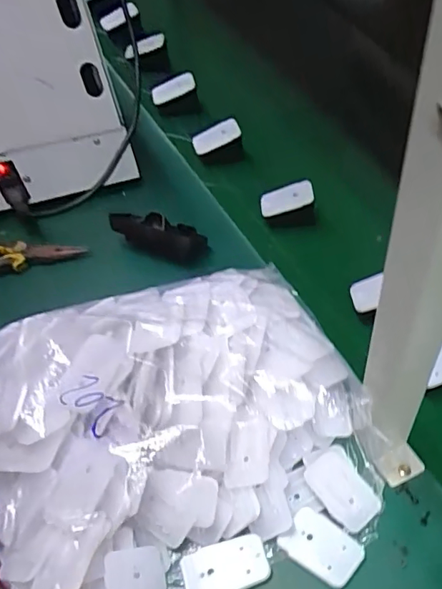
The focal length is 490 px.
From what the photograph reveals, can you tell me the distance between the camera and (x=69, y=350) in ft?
1.524

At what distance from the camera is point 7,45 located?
0.660 meters

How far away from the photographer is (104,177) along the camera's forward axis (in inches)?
29.79

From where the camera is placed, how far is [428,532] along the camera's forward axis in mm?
366

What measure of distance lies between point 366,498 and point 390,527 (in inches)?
1.29

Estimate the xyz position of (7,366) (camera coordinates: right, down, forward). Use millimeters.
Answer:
(-173, 71, 464)

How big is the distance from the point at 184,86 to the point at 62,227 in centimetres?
32.8

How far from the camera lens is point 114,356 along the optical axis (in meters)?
0.458

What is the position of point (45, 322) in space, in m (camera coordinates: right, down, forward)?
(-0.145, 0.035, 0.479)

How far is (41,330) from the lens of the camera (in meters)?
0.473

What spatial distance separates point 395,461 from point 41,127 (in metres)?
0.566

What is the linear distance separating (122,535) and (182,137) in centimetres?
71.2

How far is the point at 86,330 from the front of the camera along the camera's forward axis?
1.548 feet

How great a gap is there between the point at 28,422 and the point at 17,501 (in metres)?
0.067

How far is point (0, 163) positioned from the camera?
72.2 cm

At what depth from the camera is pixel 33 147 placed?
0.720 metres

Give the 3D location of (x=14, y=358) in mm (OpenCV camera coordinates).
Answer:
(-167, 64, 463)
